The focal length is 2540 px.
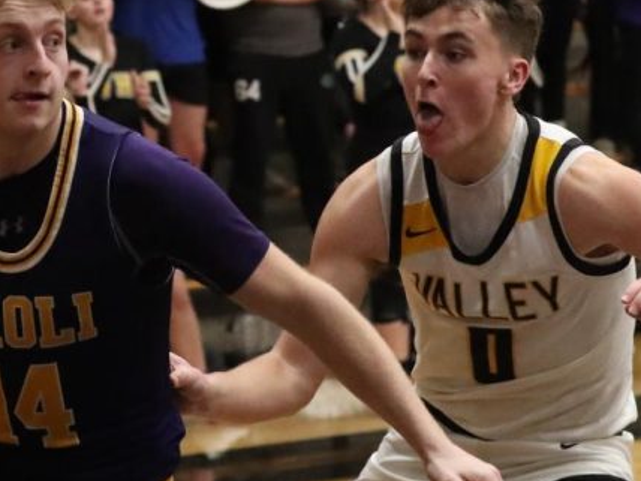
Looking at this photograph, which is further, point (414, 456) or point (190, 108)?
point (190, 108)

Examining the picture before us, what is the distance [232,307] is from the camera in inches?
510

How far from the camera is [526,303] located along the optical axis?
16.1 ft

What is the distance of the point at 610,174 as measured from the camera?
4825 millimetres

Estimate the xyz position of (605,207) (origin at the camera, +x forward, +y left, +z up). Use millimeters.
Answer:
(4784, -536, 62)

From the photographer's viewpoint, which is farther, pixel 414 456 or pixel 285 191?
pixel 285 191

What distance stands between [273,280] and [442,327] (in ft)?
2.80

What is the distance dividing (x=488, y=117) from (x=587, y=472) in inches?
27.9

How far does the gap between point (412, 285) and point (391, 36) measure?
21.2ft

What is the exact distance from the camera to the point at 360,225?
16.6 feet

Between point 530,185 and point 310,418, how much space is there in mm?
6657

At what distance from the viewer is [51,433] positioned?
439 centimetres

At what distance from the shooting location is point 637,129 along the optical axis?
13.5 metres

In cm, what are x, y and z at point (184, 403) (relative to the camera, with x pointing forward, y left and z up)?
(465, 25, -30)

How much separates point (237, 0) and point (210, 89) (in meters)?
1.04

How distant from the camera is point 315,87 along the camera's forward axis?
12.4 metres

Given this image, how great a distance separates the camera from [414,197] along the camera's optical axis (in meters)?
5.01

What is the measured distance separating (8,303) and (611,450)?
132 centimetres

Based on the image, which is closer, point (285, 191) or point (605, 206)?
point (605, 206)

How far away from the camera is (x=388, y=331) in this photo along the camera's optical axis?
39.5 feet

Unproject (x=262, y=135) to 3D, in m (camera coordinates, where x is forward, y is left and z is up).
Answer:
(12.17, 0.28, 0.50)
